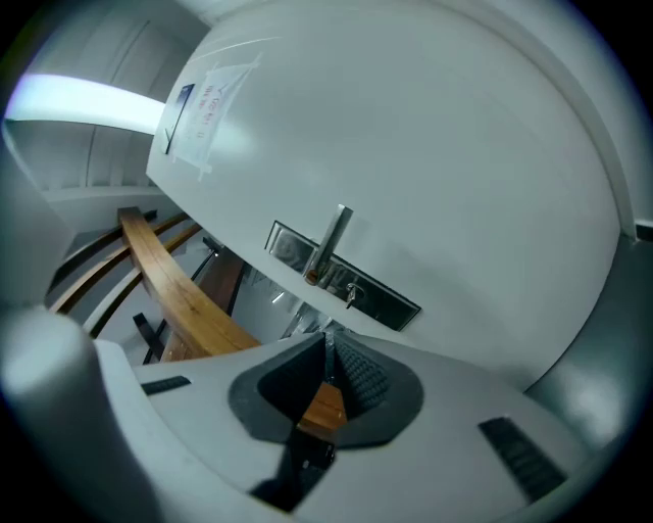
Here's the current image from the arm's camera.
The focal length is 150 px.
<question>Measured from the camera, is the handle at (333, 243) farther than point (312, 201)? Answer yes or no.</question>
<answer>no</answer>
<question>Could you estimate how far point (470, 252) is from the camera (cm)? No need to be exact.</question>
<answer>21 cm</answer>
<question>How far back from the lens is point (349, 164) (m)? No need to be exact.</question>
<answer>0.23 m</answer>
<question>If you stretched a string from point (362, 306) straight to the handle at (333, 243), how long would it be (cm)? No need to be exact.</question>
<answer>15 cm</answer>
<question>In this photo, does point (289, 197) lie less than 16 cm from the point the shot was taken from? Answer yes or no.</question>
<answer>no</answer>
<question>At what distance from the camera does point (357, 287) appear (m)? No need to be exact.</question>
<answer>0.28 m</answer>
